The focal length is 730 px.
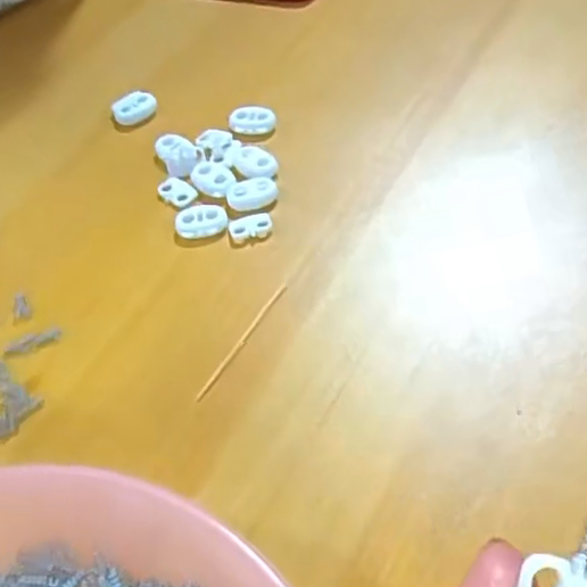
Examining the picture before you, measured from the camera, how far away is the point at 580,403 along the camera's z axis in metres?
0.25

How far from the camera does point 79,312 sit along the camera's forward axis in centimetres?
29.6

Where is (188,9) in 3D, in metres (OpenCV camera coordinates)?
(-0.064, -0.173, 0.445)

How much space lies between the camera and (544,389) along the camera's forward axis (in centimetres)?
25.4

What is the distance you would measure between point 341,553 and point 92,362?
12.1 cm

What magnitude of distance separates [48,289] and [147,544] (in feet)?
0.45

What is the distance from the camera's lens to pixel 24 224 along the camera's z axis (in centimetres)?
33.1

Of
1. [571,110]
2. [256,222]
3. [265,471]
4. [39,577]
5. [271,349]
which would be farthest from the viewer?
[571,110]

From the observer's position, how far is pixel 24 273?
1.014 feet

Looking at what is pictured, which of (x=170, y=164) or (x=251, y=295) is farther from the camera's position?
(x=170, y=164)

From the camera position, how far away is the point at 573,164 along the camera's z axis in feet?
1.07

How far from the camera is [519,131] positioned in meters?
0.34

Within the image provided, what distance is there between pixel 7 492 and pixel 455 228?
0.654ft

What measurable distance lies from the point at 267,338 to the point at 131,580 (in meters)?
0.10

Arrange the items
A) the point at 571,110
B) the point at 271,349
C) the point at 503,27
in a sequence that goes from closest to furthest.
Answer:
the point at 271,349, the point at 571,110, the point at 503,27

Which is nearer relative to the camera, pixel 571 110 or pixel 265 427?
pixel 265 427

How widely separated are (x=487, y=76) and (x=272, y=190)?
0.13m

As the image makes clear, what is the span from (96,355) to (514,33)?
26.9cm

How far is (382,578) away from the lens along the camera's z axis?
0.22 m

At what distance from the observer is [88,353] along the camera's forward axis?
0.926 feet

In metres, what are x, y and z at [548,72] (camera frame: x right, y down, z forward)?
(0.124, -0.108, 0.358)

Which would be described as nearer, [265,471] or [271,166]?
[265,471]

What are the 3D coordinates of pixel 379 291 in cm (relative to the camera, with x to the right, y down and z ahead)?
(3.4, -0.1, 29.0)
